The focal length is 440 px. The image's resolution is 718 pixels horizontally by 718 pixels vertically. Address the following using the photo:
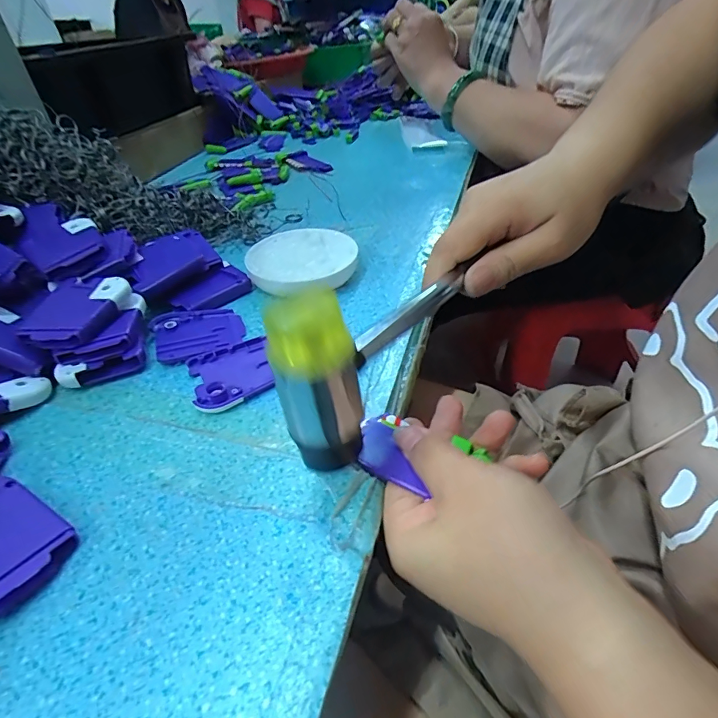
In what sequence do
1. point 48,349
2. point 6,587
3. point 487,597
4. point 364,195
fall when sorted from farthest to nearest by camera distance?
1. point 364,195
2. point 48,349
3. point 6,587
4. point 487,597

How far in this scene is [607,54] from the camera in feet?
1.43

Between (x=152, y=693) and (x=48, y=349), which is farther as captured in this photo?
(x=48, y=349)

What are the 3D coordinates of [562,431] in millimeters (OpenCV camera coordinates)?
(159, 57, 346)

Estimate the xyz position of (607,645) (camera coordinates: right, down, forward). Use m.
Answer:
(0.076, 0.088, 0.136)

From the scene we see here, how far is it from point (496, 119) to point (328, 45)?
0.72m

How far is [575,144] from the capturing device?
0.884 feet

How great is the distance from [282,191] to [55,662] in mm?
489

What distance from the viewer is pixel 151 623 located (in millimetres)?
176

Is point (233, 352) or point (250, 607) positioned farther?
point (233, 352)

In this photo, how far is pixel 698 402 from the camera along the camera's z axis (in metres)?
0.20

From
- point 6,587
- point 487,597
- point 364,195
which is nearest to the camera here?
point 487,597

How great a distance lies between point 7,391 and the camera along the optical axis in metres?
0.26

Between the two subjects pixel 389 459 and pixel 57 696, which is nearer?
pixel 57 696

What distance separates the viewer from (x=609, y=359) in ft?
4.11

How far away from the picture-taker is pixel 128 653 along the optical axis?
168 millimetres

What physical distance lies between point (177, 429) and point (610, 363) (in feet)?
4.25

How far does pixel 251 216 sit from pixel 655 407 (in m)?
0.39

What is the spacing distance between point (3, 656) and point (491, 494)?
19.6cm

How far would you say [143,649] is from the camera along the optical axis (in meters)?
0.17

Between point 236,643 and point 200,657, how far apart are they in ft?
0.04

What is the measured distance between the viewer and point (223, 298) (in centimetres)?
34.6

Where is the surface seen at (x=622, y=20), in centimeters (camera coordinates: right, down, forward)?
(25.2, -32.4, 42.3)
